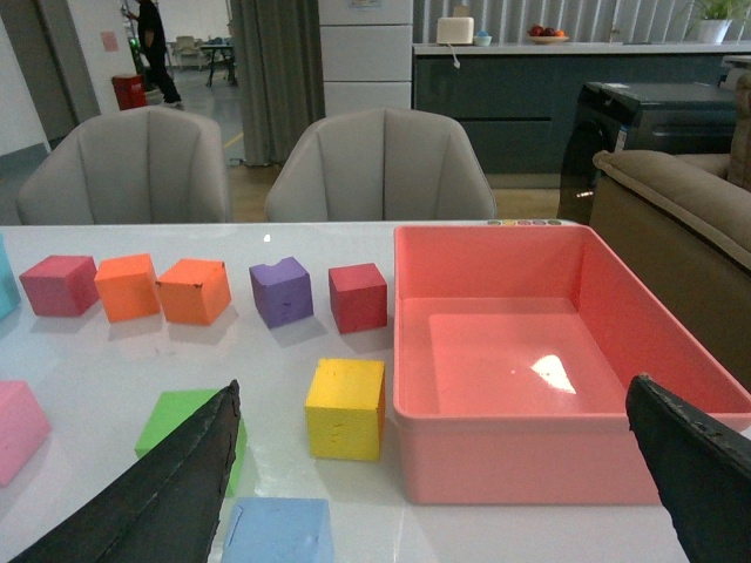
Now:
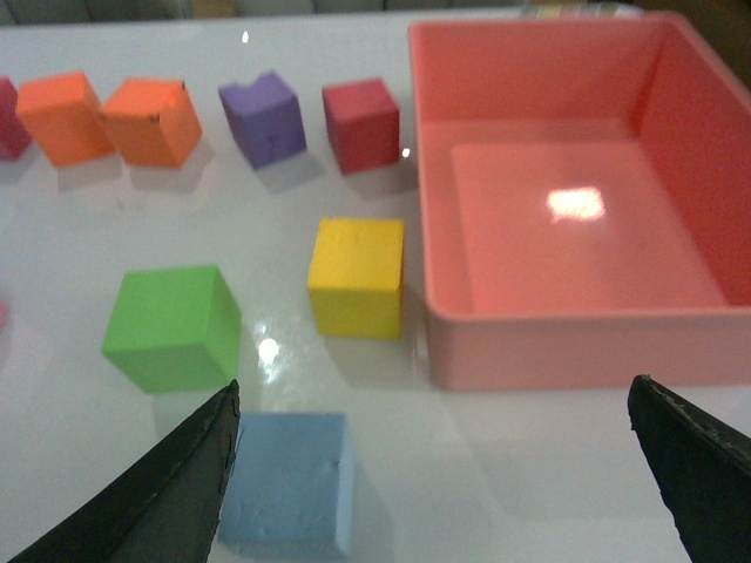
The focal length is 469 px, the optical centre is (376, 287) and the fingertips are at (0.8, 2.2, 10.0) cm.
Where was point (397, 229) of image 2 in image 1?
[379, 367]
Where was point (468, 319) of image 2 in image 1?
[428, 418]
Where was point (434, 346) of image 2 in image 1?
[404, 455]
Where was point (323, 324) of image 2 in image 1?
[315, 445]
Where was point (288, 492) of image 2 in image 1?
[275, 558]
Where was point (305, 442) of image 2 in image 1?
[292, 520]
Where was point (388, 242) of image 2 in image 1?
[372, 376]
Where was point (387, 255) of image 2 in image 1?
[370, 385]
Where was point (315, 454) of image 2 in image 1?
[299, 530]
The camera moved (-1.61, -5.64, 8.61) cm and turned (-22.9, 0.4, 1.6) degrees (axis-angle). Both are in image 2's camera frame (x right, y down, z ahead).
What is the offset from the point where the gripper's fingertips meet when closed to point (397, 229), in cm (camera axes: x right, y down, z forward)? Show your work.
Match in image 1: (379, 367)
Lens distortion: small
With the camera's turn undone = (379, 367) rotated by (22.9, -0.4, -1.6) degrees = (375, 177)
Parallax in y = 177 - 229 = -52 px
Pixels from centre = 177 - 287 = -110 px
Depth = (focal length × move down - pixels from centre × move ahead) / parallax = (469 × (-5.64) - (-110) × 8.61) / (-52) = (-2645.16 - (-947.1)) / (-52) = -1698.06 / (-52) = 32.7 cm
Right of the camera = (x - centre x) × depth / focal length = (397 - 376) × 32.7 / 469 = 1.5 cm
Down from the camera = (y - centre y) × depth / focal length = (229 - 287) × 32.7 / 469 = -4.0 cm
From the fingertips = (right, down, depth) - fingertips = (1.5, -4.0, 32.7) - (0.8, 2.2, 10.0) = (0.7, -6.2, 22.7) cm
Would closing now pinch that exact spot? no
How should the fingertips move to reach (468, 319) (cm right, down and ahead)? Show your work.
Match in image 1: (428, 418)
Lens distortion: small
With the camera's turn undone = (428, 418) rotated by (22.9, -0.4, -1.6) degrees = (424, 226)
Parallax in y = 226 - 319 = -93 px
Pixels from centre = 226 - 287 = -61 px
Depth = (focal length × move down - pixels from centre × move ahead) / parallax = (469 × (-5.64) - (-61) × 8.61) / (-93) = (-2645.16 - (-525.21)) / (-93) = -2119.95 / (-93) = 22.8 cm
Right of the camera = (x - centre x) × depth / focal length = (468 - 376) × 22.8 / 469 = 4.5 cm
Down from the camera = (y - centre y) × depth / focal length = (319 - 287) × 22.8 / 469 = 1.6 cm
From the fingertips = (right, down, depth) - fingertips = (4.5, 1.6, 22.8) - (0.8, 2.2, 10.0) = (3.7, -0.6, 12.8) cm
Would closing now pinch that exact spot? no
